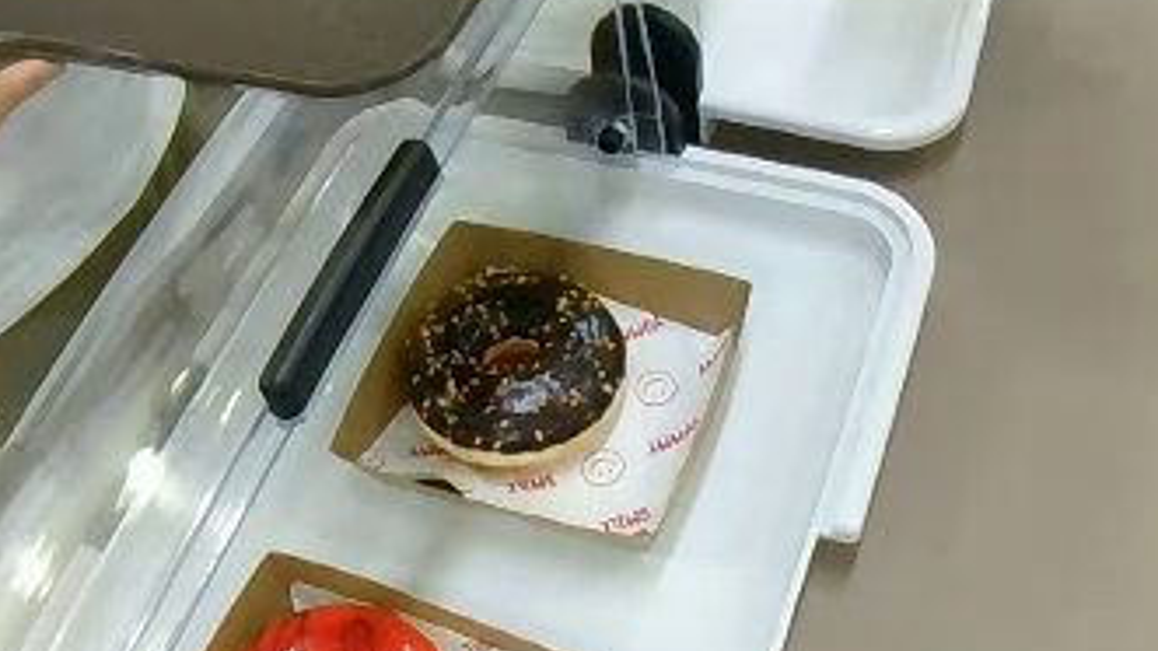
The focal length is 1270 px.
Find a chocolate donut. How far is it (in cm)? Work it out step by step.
Location: (519, 355)
Opposite edges: (404, 367), (624, 367)
Apparent size = 624 − 404 = 220 px
True size ≈ 9.2 cm
Depth = focal length × true size ÷ apparent size = 1270 × 9.2 ÷ 220 = 53.1 cm
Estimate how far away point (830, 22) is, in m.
0.649
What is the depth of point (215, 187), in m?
0.384
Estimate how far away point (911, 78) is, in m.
0.618
